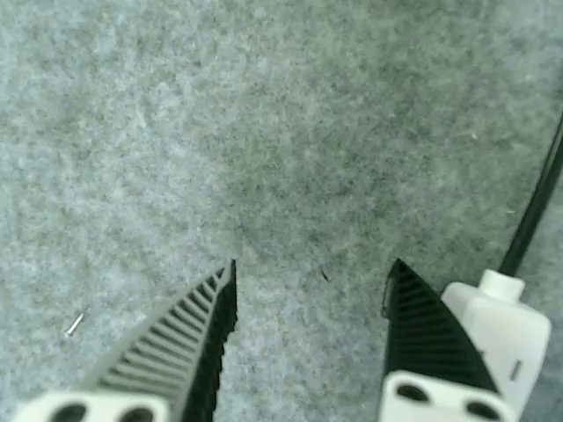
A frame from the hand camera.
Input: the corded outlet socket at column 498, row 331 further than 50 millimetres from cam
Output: Yes.
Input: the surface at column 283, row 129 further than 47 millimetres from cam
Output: Yes.
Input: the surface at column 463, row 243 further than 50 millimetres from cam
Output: Yes.
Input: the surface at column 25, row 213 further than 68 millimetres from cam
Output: Yes.
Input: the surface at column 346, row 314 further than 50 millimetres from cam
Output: Yes.
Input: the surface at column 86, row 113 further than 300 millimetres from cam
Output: No.
